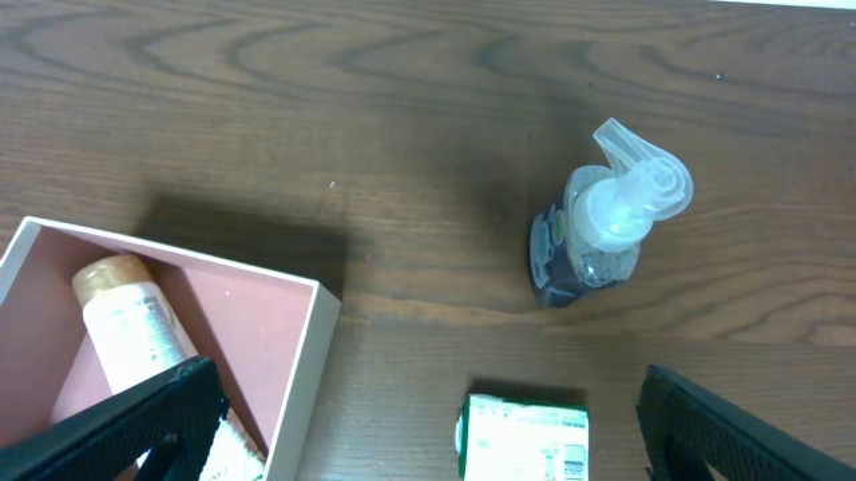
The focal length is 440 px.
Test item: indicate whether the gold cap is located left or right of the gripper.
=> Left
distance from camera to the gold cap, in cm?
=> 30.9 centimetres
